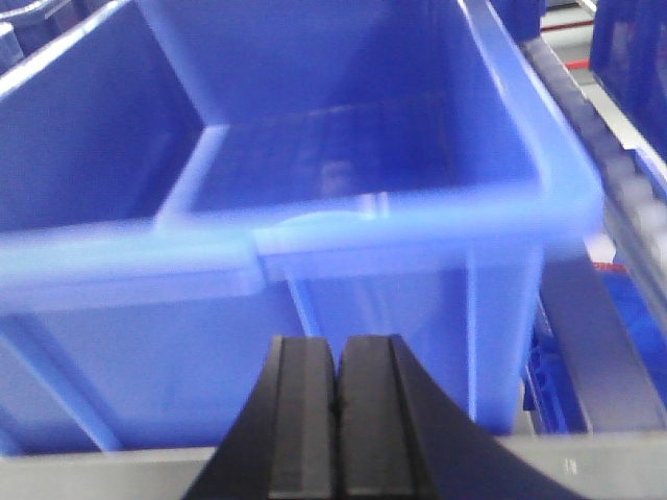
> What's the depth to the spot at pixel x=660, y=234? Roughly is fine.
Roughly 385 millimeters
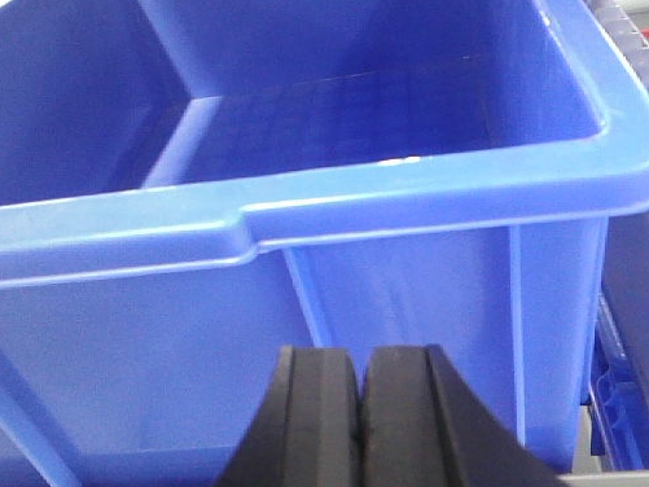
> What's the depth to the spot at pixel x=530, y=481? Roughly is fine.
Roughly 75 millimeters
